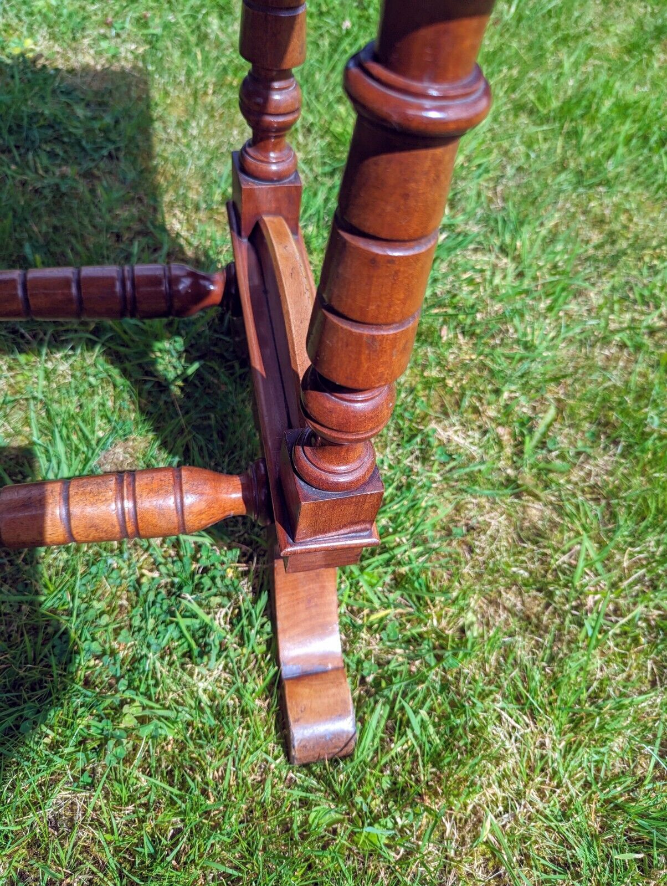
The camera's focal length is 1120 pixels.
The width across the scrolled wooden foot @ (x=311, y=665) works out to 4.5 centimetres.
The scrolled wooden foot @ (x=311, y=665) appears at a camera distance of 83.9 centimetres.
